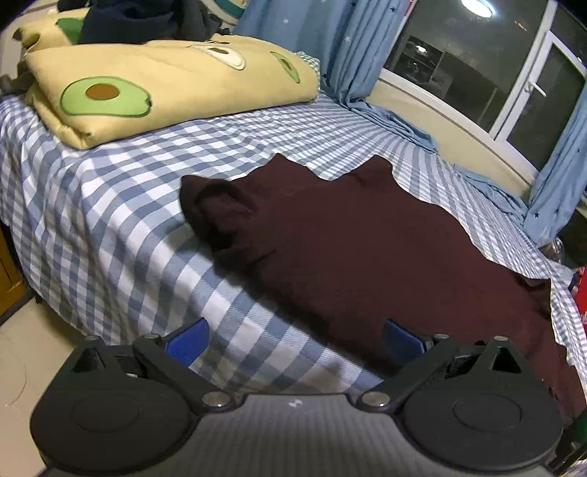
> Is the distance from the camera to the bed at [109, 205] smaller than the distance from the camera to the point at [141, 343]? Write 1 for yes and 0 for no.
0
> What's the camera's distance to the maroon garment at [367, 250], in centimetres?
25.7 cm
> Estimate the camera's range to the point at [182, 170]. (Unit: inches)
11.5 in
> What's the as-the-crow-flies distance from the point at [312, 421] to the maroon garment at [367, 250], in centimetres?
21.8 cm
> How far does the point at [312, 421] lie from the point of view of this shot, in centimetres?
5.2 cm
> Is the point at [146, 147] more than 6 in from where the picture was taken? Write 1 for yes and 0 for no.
1
